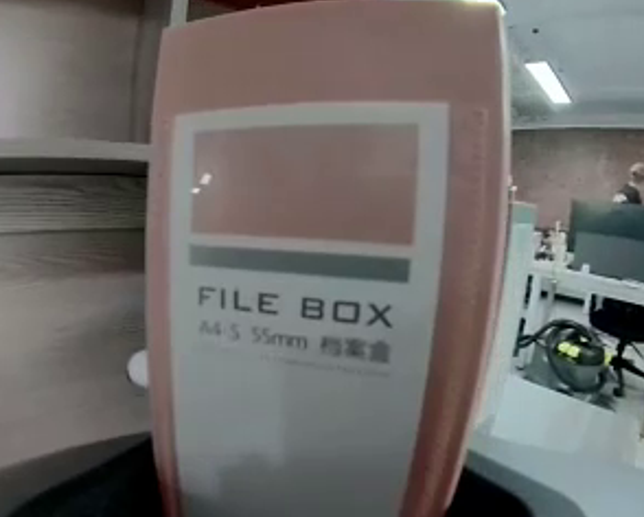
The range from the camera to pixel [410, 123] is 6.4 centimetres.
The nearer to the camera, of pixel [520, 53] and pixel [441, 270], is pixel [441, 270].
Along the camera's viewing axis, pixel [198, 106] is 7.3 centimetres out.
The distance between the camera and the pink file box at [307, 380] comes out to 6.9 centimetres.
